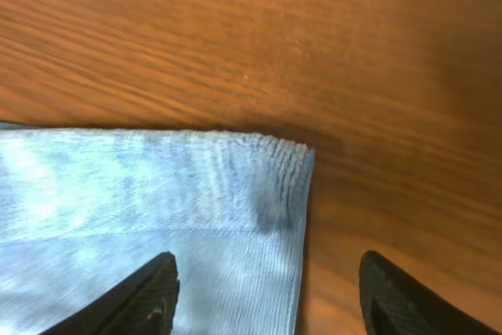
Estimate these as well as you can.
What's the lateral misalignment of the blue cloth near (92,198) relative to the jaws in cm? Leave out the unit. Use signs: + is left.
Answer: 9.6
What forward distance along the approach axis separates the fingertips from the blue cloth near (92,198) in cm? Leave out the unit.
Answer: 7.2
